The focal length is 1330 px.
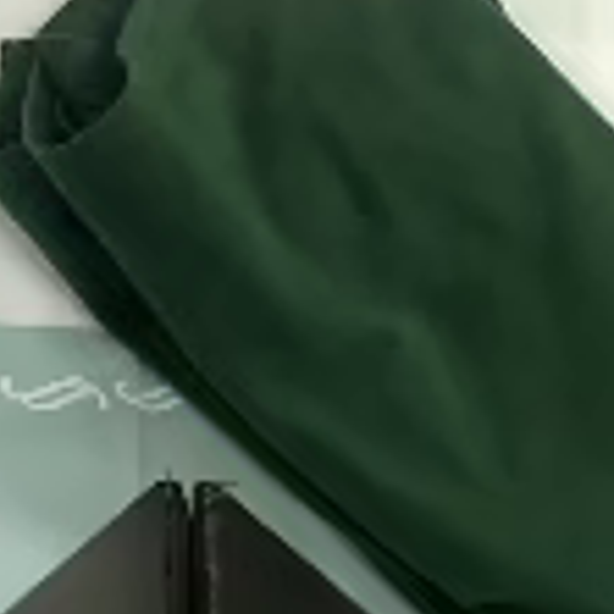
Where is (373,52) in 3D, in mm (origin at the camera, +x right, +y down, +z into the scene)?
(19, -74, 392)

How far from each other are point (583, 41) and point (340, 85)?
13.4 centimetres

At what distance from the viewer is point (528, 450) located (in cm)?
41.2

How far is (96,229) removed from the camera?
35.4 cm

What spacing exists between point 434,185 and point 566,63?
0.104 meters

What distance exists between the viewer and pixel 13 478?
1.124ft

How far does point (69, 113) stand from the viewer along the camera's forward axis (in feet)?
1.153

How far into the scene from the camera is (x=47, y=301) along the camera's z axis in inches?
13.92

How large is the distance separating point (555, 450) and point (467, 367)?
1.65 inches

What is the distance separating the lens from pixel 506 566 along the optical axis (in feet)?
1.321

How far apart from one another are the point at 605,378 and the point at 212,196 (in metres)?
0.150

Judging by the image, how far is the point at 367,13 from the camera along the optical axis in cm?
39.2

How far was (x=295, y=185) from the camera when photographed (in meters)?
0.374

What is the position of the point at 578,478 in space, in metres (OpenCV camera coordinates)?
(0.084, 0.053, 0.420)

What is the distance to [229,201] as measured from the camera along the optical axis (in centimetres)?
35.7

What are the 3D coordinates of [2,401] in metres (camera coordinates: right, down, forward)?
(-0.080, 0.025, 0.343)

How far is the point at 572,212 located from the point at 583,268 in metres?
0.018

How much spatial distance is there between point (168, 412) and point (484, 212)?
0.379 ft
